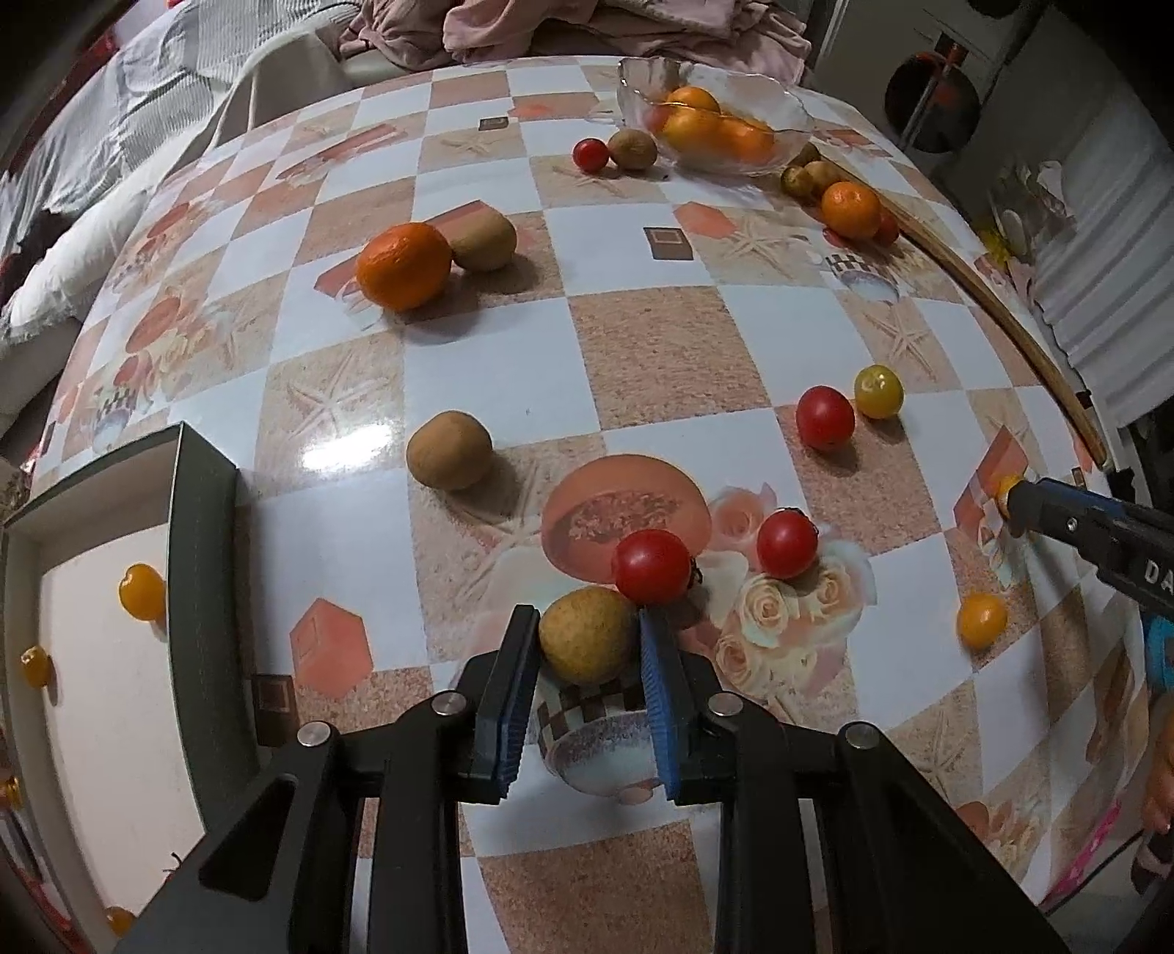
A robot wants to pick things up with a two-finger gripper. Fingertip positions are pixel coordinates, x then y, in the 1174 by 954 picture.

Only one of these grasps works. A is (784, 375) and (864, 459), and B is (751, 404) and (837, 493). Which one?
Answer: A

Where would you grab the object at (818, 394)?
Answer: [[775, 382], [856, 471]]

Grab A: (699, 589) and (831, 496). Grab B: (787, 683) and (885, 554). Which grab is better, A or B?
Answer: A

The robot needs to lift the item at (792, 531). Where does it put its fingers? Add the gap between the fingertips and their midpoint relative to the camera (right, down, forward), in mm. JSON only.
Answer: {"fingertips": [[749, 491], [806, 608]], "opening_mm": 42, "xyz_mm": [60, 15, 136]}

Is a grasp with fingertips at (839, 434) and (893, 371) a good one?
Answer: No

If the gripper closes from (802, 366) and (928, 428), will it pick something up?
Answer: Yes

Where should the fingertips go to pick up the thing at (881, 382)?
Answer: [[825, 351], [911, 451]]

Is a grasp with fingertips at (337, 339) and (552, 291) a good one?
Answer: No

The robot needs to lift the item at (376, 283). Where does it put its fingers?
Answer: [[345, 294], [544, 256]]

